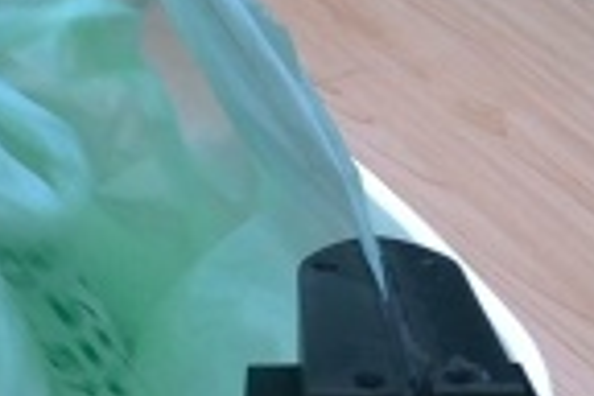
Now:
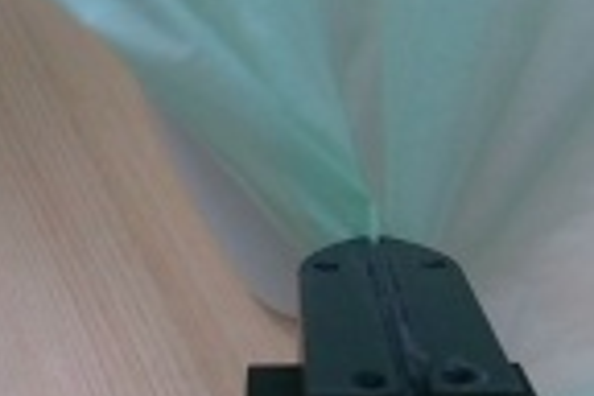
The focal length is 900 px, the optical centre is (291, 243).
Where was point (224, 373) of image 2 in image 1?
out of view
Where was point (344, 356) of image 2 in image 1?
on the gripper
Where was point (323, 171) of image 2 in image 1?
out of view
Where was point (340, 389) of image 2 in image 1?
on the gripper
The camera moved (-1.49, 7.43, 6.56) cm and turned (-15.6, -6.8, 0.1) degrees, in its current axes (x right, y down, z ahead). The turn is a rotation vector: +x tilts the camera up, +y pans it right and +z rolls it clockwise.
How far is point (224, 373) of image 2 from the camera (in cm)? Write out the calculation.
In image 1: out of view, so can't triangulate
Depth by eye ≈ 22.1 cm
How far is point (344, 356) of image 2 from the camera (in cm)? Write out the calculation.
In image 1: it moves with the camera, so can't triangulate
Depth by eye ≈ 8.8 cm
